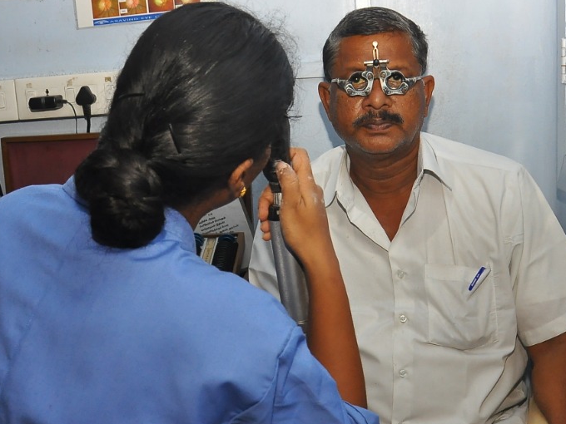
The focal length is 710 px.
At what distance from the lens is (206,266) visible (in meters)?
0.81

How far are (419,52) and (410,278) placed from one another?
507 millimetres

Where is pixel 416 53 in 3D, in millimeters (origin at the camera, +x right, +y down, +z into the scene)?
(295, -349, 1576)

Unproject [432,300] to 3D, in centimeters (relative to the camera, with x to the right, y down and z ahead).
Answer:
(31, 19, 148)

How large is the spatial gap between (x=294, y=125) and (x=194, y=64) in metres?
1.28

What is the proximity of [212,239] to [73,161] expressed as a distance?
0.51 metres

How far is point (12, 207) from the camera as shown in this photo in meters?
0.87

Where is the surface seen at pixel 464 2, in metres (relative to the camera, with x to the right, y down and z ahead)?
(0.50, -0.57, 1.96)

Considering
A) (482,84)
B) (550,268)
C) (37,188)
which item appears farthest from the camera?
(482,84)

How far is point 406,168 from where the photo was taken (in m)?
1.56

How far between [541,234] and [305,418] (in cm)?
88

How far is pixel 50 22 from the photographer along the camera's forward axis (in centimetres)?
215

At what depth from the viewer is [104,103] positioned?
2.13 meters

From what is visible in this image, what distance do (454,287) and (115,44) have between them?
4.11ft

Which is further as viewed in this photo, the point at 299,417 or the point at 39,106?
the point at 39,106

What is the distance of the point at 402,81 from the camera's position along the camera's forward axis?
5.01 ft

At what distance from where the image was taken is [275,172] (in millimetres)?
1060

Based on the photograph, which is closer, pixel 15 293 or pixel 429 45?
pixel 15 293

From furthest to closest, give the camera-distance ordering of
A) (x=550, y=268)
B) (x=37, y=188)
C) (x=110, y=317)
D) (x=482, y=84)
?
(x=482, y=84), (x=550, y=268), (x=37, y=188), (x=110, y=317)

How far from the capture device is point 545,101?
1962 millimetres

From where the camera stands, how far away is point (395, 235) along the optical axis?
1.53 metres

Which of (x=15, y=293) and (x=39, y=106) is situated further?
(x=39, y=106)

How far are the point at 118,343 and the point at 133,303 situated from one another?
0.14 feet
